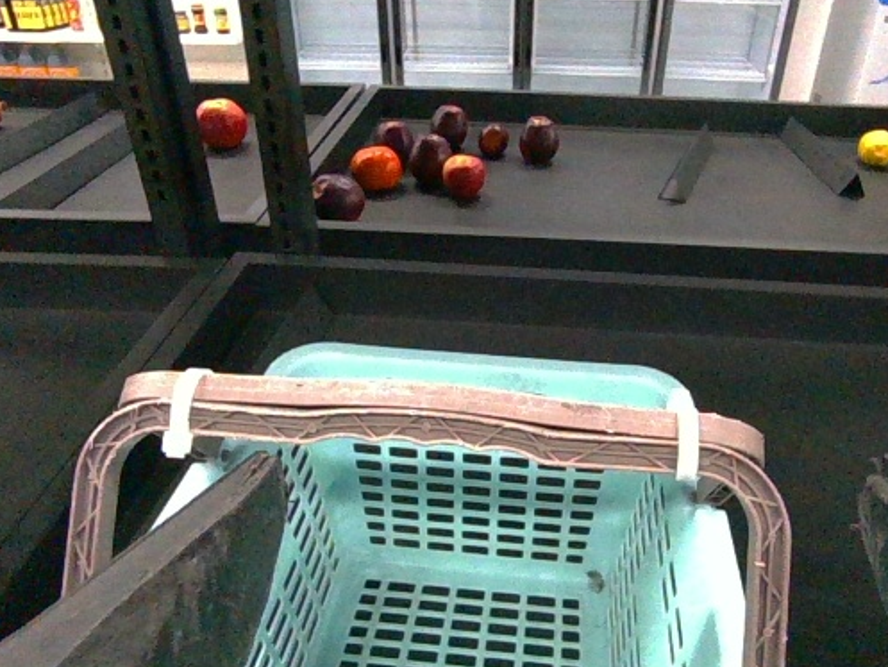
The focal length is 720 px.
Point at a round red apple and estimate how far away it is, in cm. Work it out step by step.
Location: (463, 172)
Edge pixels: (464, 154), (464, 199)
Span in pixels = 199 - 154 = 45 px
Real span ≈ 7.7 cm
Distance = focal length * real span / span in pixels = 720 * 7.7 / 45 = 123.2 cm
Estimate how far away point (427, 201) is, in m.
1.270
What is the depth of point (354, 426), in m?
0.299
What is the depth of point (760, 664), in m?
0.276
